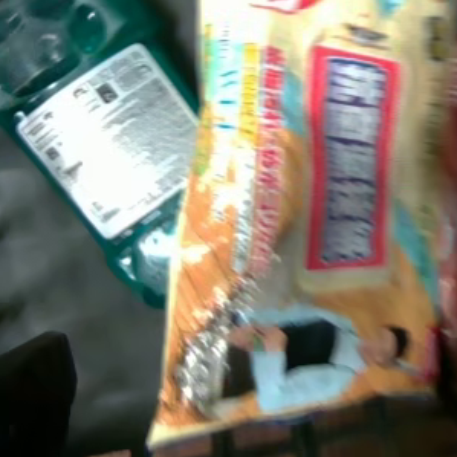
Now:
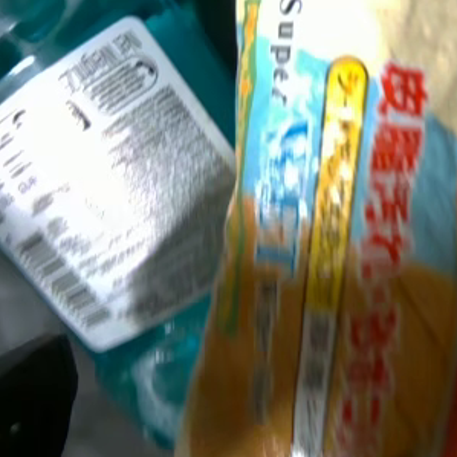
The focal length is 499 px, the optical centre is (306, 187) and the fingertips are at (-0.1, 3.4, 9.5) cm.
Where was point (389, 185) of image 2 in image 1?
[273, 96]
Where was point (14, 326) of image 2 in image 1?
[25, 266]
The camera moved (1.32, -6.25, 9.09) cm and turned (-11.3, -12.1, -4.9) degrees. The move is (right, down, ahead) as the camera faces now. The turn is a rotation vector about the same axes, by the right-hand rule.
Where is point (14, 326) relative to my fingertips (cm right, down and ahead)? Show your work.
Same point in image 1: (25, 266)
Lens distortion: small
With the camera's turn undone = (25, 266) rotated by (11.3, 12.1, 4.9) degrees = (151, 146)
Disparity in y = 146 - 326 = -180 px
Pixels from centre = 146 - 187 = -41 px
Depth = (focal length * move down - pixels from centre * move ahead) / disparity = (499 * (-6.25) - (-41) * 9.09) / (-180) = (-3118.75 - (-372.69)) / (-180) = -2746.06 / (-180) = 15.3 cm
Right of the camera: about -9.1 cm
Down from the camera: about 4.3 cm
From the fingertips = (right, down, depth) - fingertips = (-9.1, 4.3, 15.3) - (-0.1, 3.4, 9.5) = (-9.0, 0.9, 5.8) cm
If I closed now, would that point be between the fingertips? no
